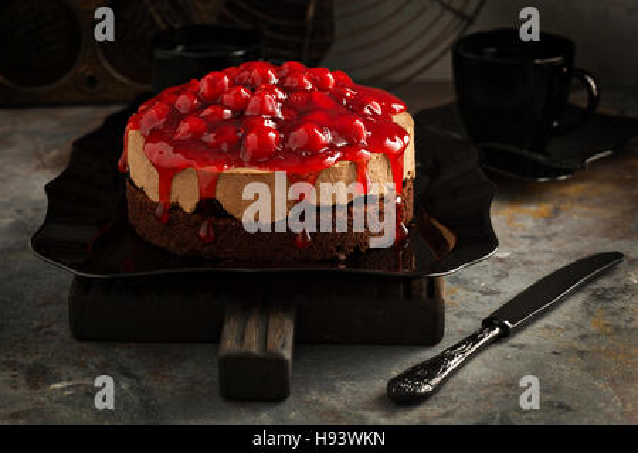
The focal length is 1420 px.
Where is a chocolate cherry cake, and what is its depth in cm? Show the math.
Location: (270, 152)
Edge pixels: (119, 169), (411, 152)
Span in pixels = √((411 − 119)² + (169 − 152)²) = 292 px
True span ≈ 17.5 cm
Depth = focal length × true span ÷ span in pixels = 1420 × 17.5 ÷ 292 = 85.1 cm
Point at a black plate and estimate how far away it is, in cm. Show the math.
Location: (125, 254)
Edge pixels: (44, 220), (487, 220)
Span in pixels = 487 − 44 = 443 px
True span ≈ 27.9 cm
Depth = focal length × true span ÷ span in pixels = 1420 × 27.9 ÷ 443 = 89.4 cm
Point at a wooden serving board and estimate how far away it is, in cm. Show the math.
Location: (258, 316)
Edge pixels: (71, 316), (443, 319)
Span in pixels = √((443 − 71)² + (319 − 316)²) = 372 px
True span ≈ 21.2 cm
Depth = focal length × true span ÷ span in pixels = 1420 × 21.2 ÷ 372 = 80.9 cm
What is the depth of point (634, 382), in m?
0.779
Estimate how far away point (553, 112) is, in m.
1.050
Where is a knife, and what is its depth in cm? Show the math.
Location: (498, 326)
Edge pixels: (390, 397), (617, 252)
Span in pixels = √((617 − 390)² + (397 − 252)²) = 269 px
True span ≈ 15.5 cm
Depth = focal length × true span ÷ span in pixels = 1420 × 15.5 ÷ 269 = 81.8 cm
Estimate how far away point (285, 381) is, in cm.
76.5
